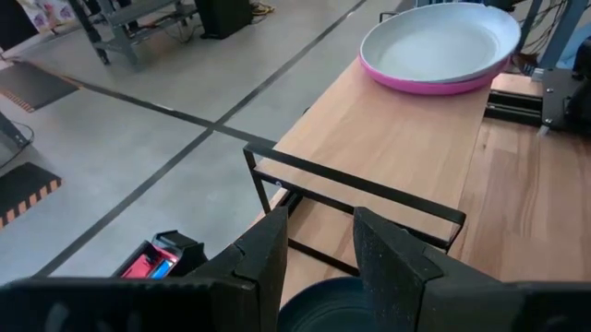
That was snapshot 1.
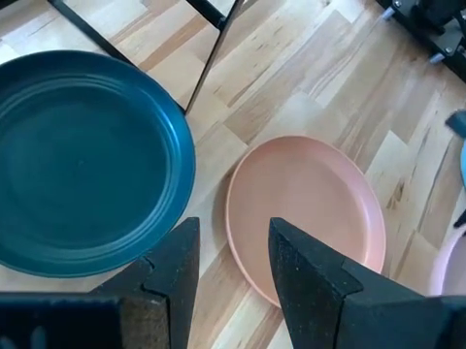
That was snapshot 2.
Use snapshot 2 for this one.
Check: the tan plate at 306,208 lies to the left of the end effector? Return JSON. {"value": false}
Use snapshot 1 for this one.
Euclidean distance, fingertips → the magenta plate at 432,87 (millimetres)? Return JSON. {"value_mm": 324}
